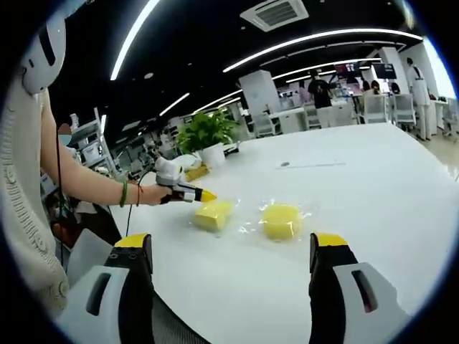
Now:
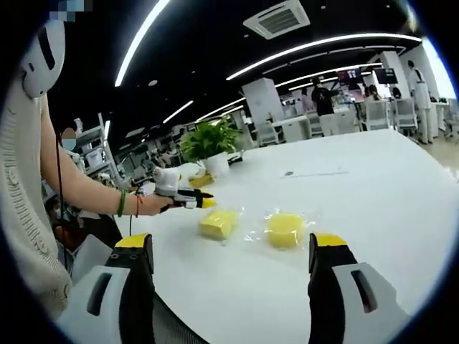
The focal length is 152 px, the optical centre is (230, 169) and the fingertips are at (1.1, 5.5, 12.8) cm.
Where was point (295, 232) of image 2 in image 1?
[290, 223]
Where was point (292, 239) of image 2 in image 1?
[288, 231]
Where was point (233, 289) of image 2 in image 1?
[228, 282]
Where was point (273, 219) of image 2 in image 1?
[268, 210]
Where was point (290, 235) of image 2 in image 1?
[286, 226]
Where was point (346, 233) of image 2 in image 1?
[344, 226]
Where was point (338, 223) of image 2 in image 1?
[335, 215]
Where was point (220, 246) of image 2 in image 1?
[215, 238]
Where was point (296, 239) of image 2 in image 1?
[292, 230]
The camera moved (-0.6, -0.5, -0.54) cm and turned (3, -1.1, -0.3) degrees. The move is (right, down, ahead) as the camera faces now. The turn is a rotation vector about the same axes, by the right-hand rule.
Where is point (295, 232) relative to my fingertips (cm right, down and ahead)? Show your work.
Same point in image 1: (290, 223)
Lens distortion: too large to triangulate
Depth by eye ≈ 25.0 cm
Right of the camera ≈ 12.2 cm
Down from the camera ≈ 11.9 cm
Offset = (right, down, depth) - fingertips = (12.2, 11.9, 25.0) - (1.1, 5.5, 12.8) = (11.1, 6.4, 12.2) cm
Between the fingers? no
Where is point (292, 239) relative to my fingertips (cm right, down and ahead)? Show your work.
Same point in image 1: (288, 231)
Lens distortion: too large to triangulate
Depth by eye ≈ 25.2 cm
Right of the camera ≈ 11.8 cm
Down from the camera ≈ 13.5 cm
Offset = (right, down, depth) - fingertips = (11.8, 13.5, 25.2) - (1.1, 5.5, 12.8) = (10.7, 8.0, 12.4) cm
Between the fingers? no
